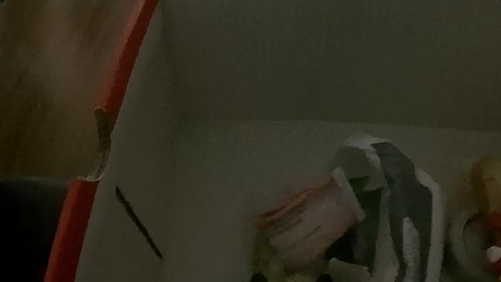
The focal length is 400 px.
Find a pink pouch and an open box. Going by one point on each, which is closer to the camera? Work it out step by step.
Pink pouch: pixel (311, 226), depth ≈ 17.2 cm
Open box: pixel (402, 59), depth ≈ 21.5 cm
Compare the depths: 17.2 < 21.5
Closer to the camera: pink pouch
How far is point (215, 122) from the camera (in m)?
0.255
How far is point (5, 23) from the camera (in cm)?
149.6
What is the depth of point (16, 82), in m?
1.301
